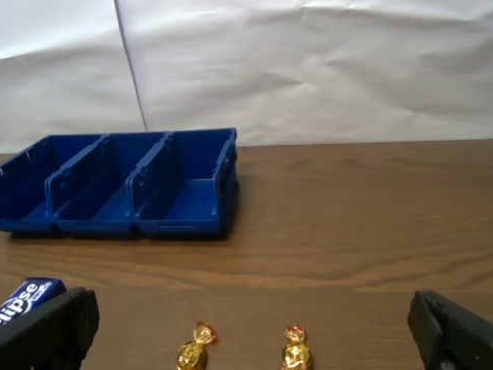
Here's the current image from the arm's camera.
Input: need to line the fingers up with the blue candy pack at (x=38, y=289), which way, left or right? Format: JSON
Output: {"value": "left"}
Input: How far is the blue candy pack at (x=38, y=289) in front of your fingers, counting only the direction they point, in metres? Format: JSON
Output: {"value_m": 0.151}
